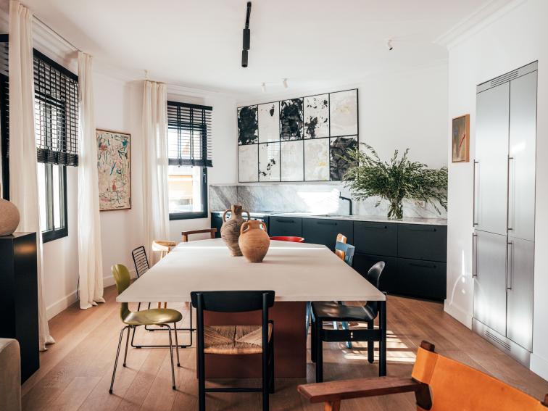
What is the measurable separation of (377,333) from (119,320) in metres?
2.71

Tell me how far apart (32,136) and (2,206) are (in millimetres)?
935

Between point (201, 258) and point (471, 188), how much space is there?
262 cm

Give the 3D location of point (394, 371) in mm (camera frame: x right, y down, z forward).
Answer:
(885, 1224, 3420)

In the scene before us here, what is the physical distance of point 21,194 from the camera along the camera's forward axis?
3.53m

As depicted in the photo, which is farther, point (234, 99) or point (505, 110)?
point (234, 99)

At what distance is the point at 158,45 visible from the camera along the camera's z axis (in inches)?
194

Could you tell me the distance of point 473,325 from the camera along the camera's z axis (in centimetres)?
435

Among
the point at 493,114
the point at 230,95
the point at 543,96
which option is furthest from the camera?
the point at 230,95

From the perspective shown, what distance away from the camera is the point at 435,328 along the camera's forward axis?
443cm

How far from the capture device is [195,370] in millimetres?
3372

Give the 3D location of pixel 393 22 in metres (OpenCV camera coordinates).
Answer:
(1.13, -1.73, 4.37)

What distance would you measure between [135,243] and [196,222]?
1191mm

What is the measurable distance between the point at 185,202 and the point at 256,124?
1.81 metres

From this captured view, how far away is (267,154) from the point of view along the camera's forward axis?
7641 millimetres

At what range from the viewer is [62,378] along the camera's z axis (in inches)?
124

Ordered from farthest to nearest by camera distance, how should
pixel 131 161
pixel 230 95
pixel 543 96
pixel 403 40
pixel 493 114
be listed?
pixel 230 95 → pixel 131 161 → pixel 403 40 → pixel 493 114 → pixel 543 96

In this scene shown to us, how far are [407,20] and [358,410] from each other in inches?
134

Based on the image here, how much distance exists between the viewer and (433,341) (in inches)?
157

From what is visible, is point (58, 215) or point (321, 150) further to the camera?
point (321, 150)

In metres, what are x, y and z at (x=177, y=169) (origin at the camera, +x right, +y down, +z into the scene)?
(-1.55, -0.57, 7.19)

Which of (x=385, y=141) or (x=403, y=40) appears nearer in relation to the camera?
(x=403, y=40)

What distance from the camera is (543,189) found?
10.9 feet
